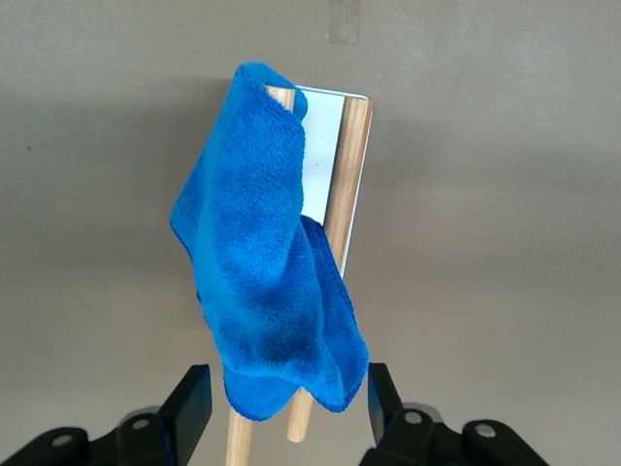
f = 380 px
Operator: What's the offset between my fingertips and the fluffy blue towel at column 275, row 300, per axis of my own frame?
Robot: 0.3 inches left, 1.2 inches up and 0.8 inches forward from the fingertips.
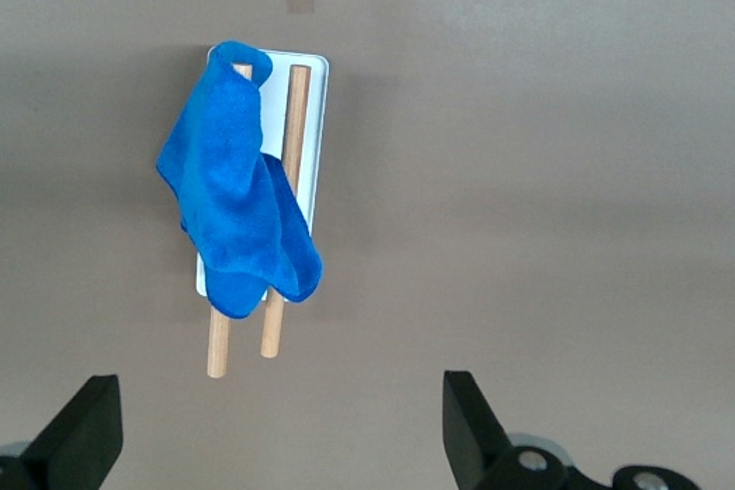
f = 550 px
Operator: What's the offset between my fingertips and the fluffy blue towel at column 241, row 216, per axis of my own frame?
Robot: 1.7 inches left, 0.7 inches up and 8.1 inches forward from the fingertips.
